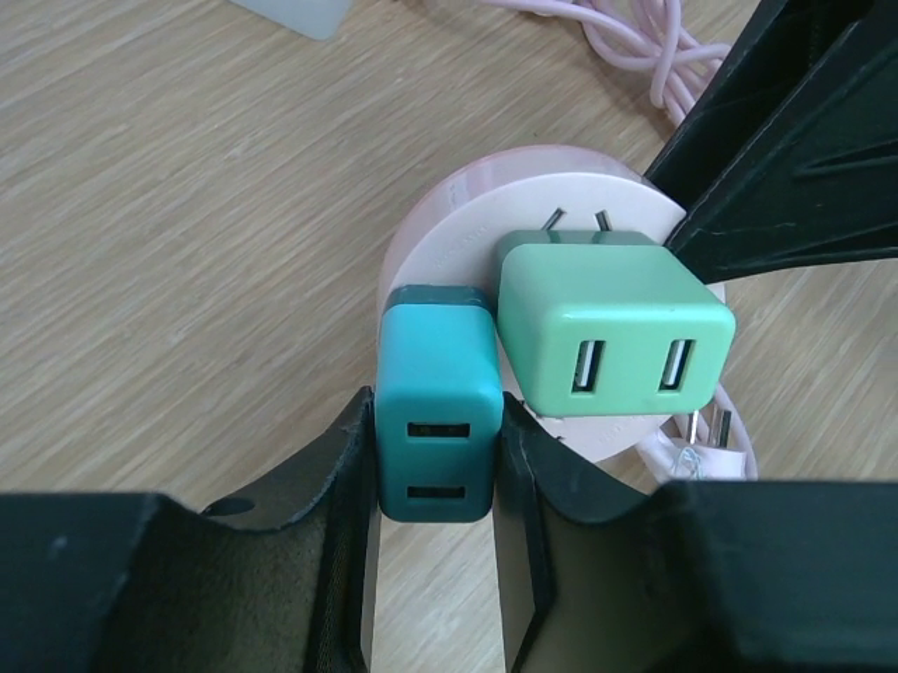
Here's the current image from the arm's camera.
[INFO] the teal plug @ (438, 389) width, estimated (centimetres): 2.5
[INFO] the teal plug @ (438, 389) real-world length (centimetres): 5.5
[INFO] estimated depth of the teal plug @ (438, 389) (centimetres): 10.8
